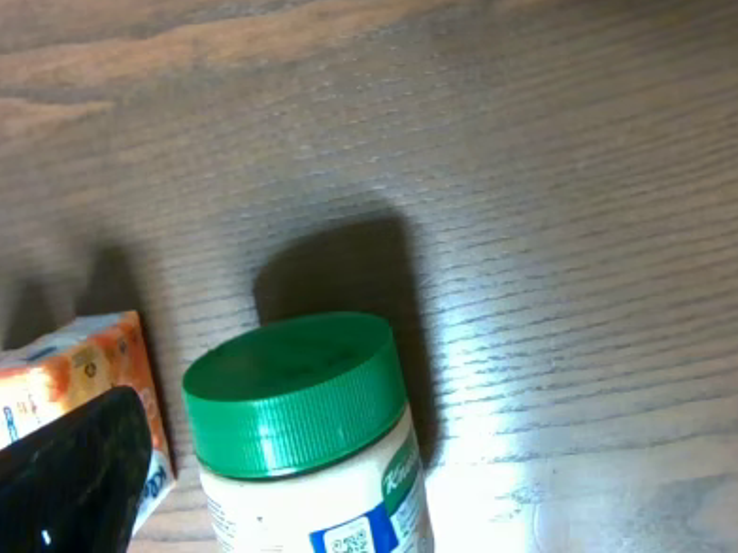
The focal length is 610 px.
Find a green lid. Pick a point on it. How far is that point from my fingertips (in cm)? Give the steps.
Where the fingertips would meet: pixel (442, 435), depth ≈ 9.5 cm
Green lid: pixel (295, 395), depth ≈ 16.2 cm
Ahead = object depth − fingertip depth = 16.2 − 9.5 = 6.7 cm
Right of the fingertips ≈ -3.9 cm
Down from the fingertips ≈ 1.4 cm
Total distance = √(ahead² + right² + down²) = √(6.7² + (-3.9)² + 1.4²) = 7.9 cm
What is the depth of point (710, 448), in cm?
22.2
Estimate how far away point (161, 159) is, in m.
0.22
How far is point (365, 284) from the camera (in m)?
0.22
